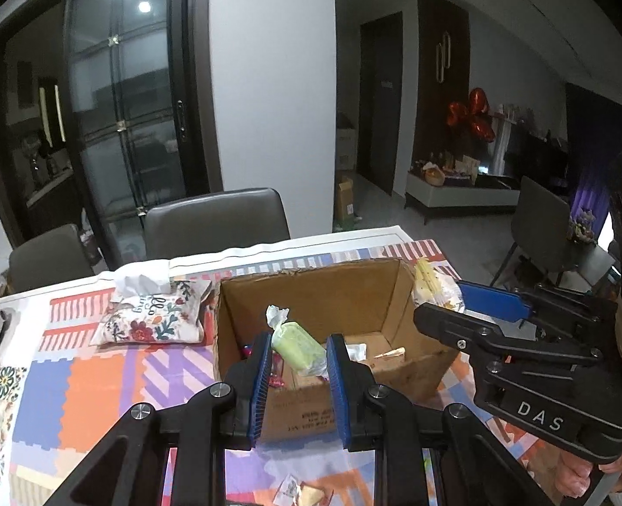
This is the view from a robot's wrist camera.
range to point (451, 99):
1.992 m
camera distance the open cardboard box seen at (324, 291) minus the green snack seen at (298, 346):
0.212 m
point (453, 221) z-depth:
2.406 m
point (251, 120) camera depth:
1.138 m
